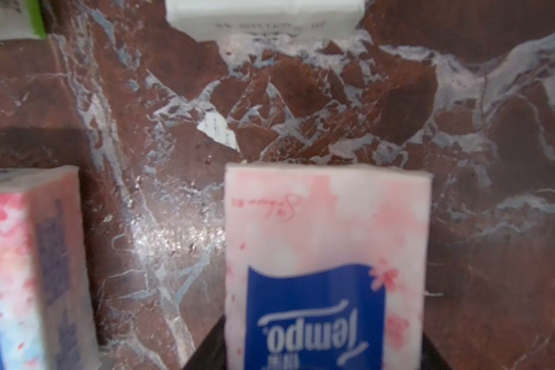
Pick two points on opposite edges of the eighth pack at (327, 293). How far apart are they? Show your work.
Physical span: about 4.3 cm
Edges: (225, 293), (423, 293)
Apparent span = 423 - 225 = 198 px
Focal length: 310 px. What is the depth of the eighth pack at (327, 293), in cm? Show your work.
Depth = focal length * physical span / apparent span = 310 * 4.3 / 198 = 6.7 cm
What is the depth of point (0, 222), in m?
0.088
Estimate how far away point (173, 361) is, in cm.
12.9
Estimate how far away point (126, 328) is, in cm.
12.6
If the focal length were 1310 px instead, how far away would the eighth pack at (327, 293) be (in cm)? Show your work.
Depth = focal length * physical span / apparent span = 1310 * 4.3 / 198 = 28.4 cm
